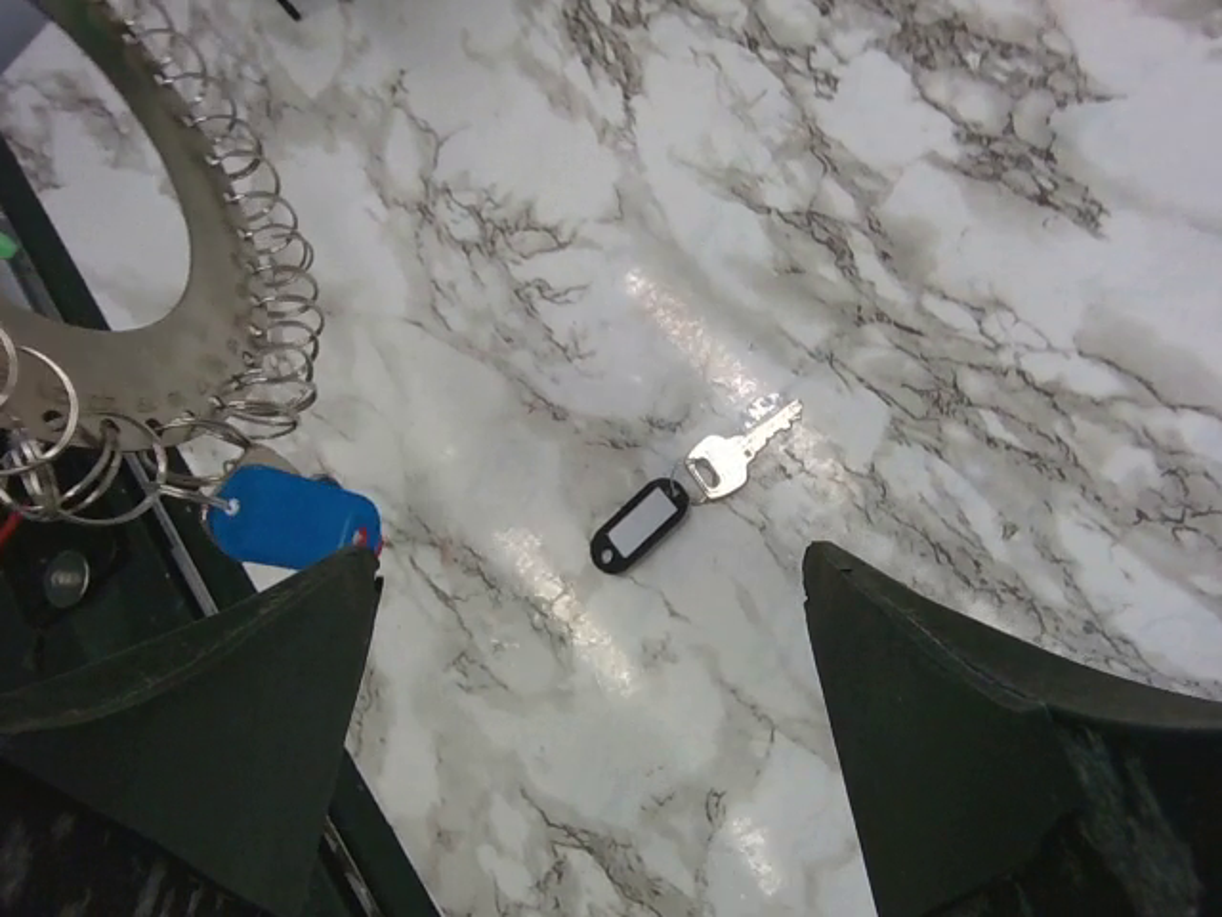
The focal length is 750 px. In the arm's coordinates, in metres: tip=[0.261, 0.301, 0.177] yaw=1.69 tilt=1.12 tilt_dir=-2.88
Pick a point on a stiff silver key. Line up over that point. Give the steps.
Stiff silver key: at (718, 459)
Going straight down, the gripper lands at: (715, 597)
Offset right in the image ≈ 0.005 m
Offset up in the image ≈ 0.056 m
Image right, in the arm's axes = (cos(yaw), sin(yaw)) = (cos(1.69), sin(1.69)) = (-0.119, 0.993)
Image up, in the arm's axes = (-sin(yaw), cos(yaw)) = (-0.993, -0.119)
Move = offset right × image right + offset up × image up = 0.005 × (-0.119, 0.993) + 0.056 × (-0.993, -0.119) = (-0.056, -0.002) m
Goal = tip + move = (0.261, 0.301) + (-0.056, -0.002) = (0.205, 0.299) m
Length of the move = √((-0.056)² + (-0.002)²) = 0.056 m
Lined up before moving (within 0.02 m)? 0.056 ≥ 0.02, so no
